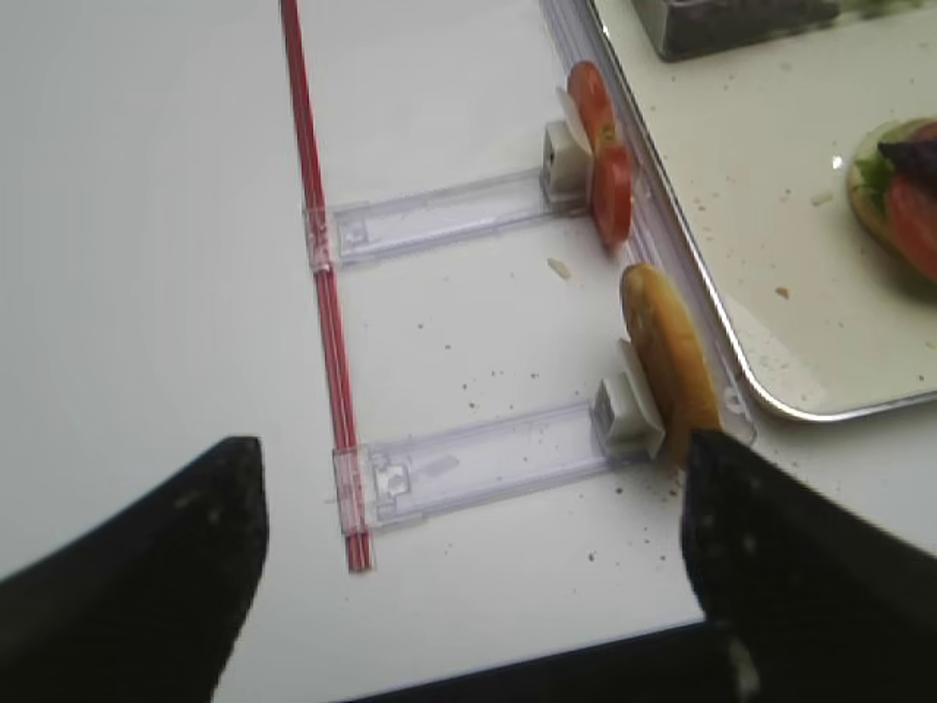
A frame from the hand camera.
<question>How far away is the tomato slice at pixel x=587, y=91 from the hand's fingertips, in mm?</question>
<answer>about 273 mm</answer>
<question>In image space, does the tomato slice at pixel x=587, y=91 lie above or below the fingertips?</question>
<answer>above</answer>
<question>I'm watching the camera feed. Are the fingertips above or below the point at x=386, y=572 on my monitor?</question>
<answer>above</answer>
